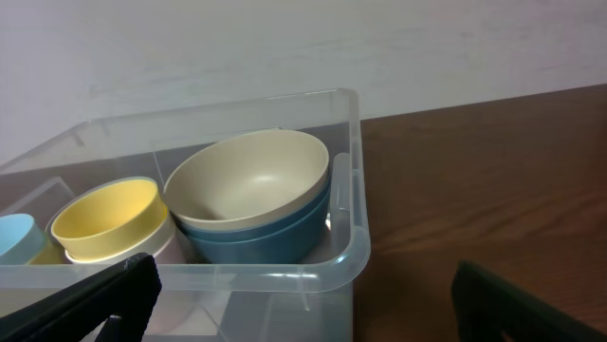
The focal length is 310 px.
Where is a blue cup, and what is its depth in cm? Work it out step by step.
Pixel: (281, 247)
Endpoints: (209, 260), (325, 220)
Apparent span = √((325 − 209)² + (260 − 220)²) = 123 px
True span ≈ 11.0 cm
Depth = focal length × true span / apparent span = 310 × 11.0 / 123 = 27.7 cm
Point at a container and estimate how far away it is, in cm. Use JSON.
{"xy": [137, 141], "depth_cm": 43.3}
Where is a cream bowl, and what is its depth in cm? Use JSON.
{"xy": [253, 177], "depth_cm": 38.3}
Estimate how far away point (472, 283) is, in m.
0.08
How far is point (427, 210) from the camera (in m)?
0.35
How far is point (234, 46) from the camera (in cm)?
53.6
